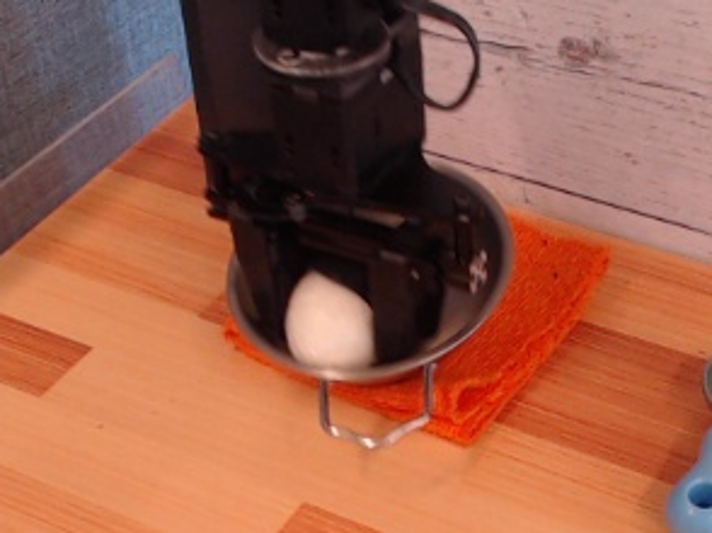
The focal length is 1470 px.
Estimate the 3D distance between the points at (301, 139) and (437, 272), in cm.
5.8
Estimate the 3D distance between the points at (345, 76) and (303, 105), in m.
0.022
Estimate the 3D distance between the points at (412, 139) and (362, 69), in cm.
5.4
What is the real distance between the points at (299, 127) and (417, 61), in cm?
4.7
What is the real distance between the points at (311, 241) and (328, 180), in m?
0.033
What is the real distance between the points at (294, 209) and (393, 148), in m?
0.040
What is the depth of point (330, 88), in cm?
43.2
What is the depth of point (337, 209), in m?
0.482
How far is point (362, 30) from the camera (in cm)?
42.7
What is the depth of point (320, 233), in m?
0.479
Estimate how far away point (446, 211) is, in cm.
44.8
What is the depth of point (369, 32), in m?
0.434
